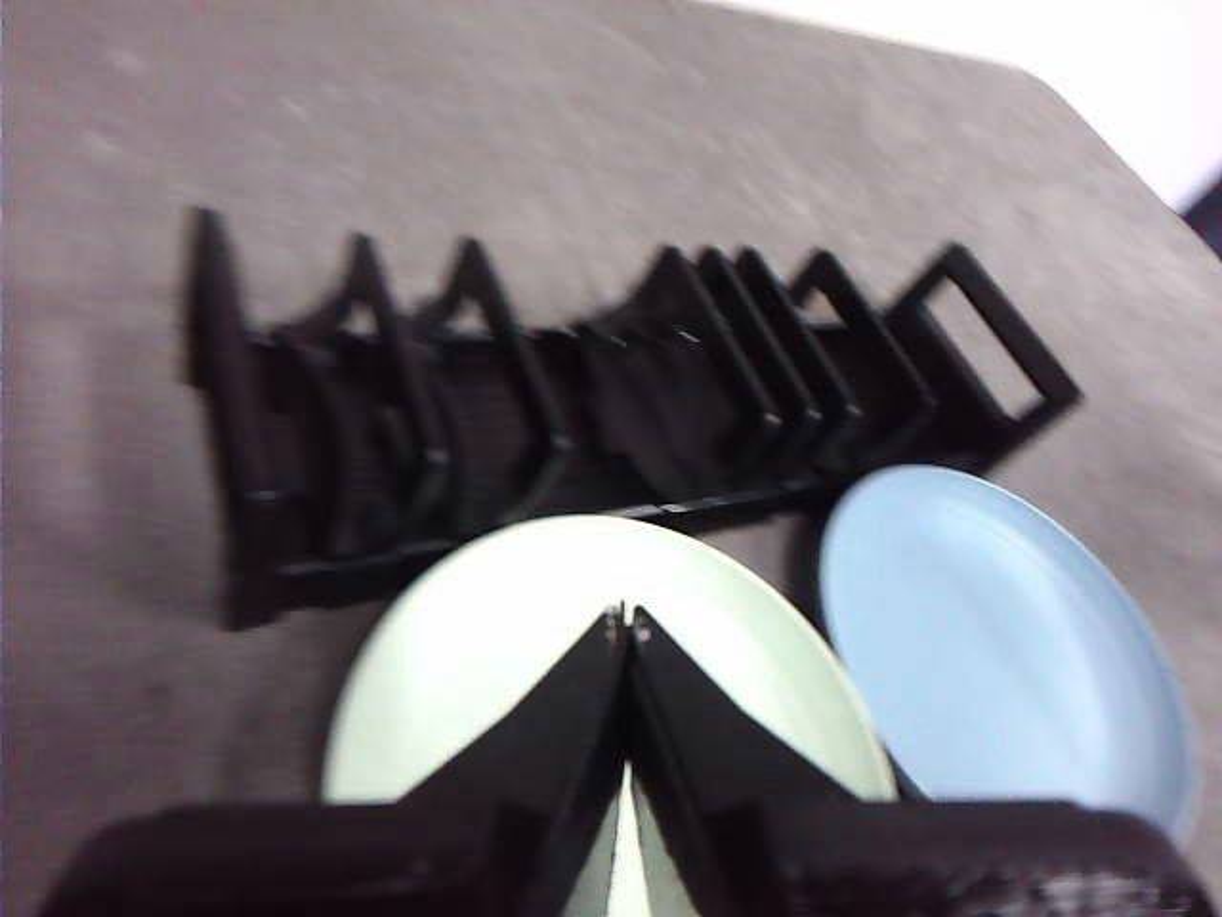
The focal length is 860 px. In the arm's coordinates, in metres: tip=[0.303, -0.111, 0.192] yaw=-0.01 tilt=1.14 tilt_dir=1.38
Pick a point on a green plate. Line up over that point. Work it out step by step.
Green plate: at (491, 639)
Spot straight below the gripper: below the picture
Gap right in the picture ≈ 0.013 m
Gap up in the picture ≈ 0.100 m
Picture right, in the arm's axes = (cos(yaw), sin(yaw)) = (cos(-0.01), sin(-0.01)) = (1.000, -0.010)
Picture up, in the arm's axes = (-sin(yaw), cos(yaw)) = (0.010, 1.000)
Move = gap right · picture right + gap up · picture up = 0.013 · (1.000, -0.010) + 0.100 · (0.010, 1.000) = (0.014, 0.100) m
Target = tip + move = (0.303, -0.111) + (0.014, 0.100) = (0.317, -0.011) m
Length of the move = √(0.014² + 0.100²) = 0.101 m
Lined up to begin with (within 0.02 m)? 0.101 ≥ 0.02, so no
